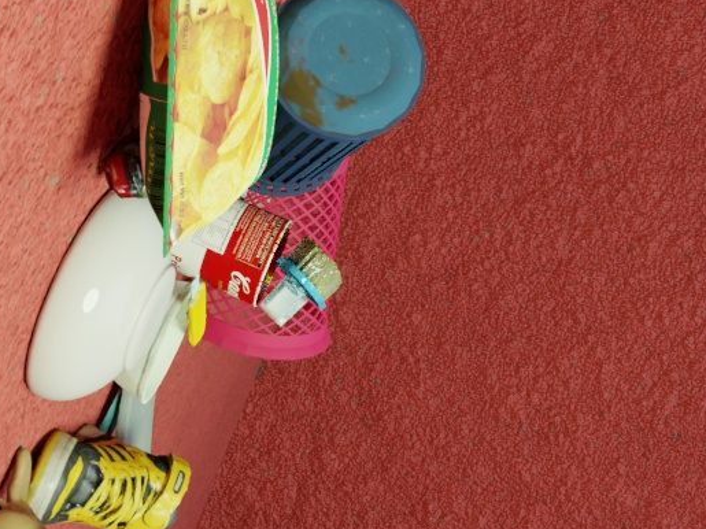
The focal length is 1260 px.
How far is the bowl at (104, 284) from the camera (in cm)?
97.4
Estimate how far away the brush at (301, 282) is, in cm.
115.8
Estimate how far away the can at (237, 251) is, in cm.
116.2
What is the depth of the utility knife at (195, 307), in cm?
113.4
